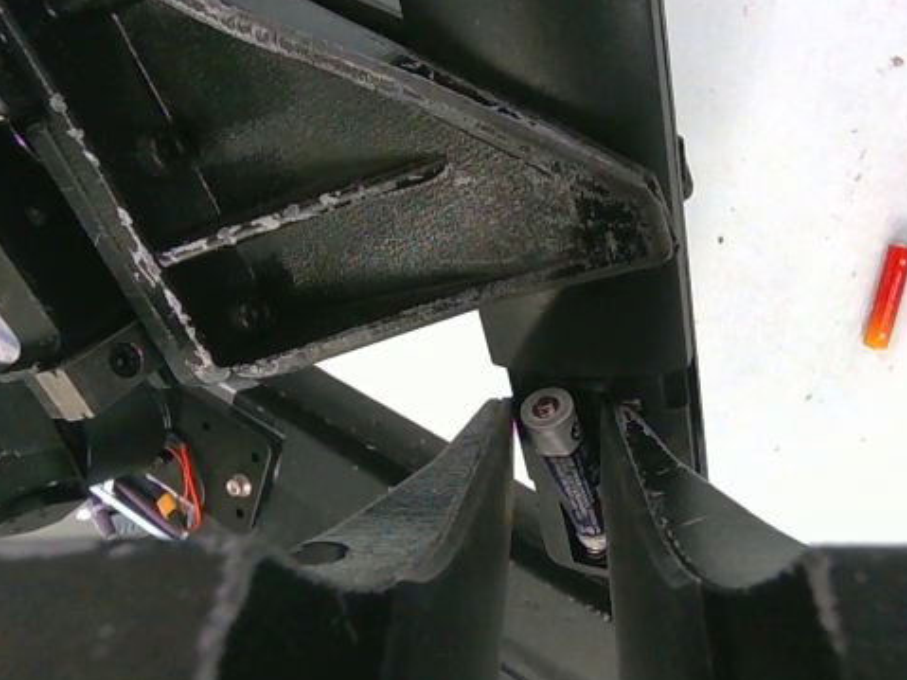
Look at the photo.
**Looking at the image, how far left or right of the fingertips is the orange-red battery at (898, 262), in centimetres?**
right 13.8cm

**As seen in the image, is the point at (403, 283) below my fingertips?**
no

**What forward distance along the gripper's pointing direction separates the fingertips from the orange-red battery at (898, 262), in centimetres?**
13.0cm

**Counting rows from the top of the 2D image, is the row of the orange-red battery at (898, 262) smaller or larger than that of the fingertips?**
smaller

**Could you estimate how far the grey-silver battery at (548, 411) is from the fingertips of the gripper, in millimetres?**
4mm

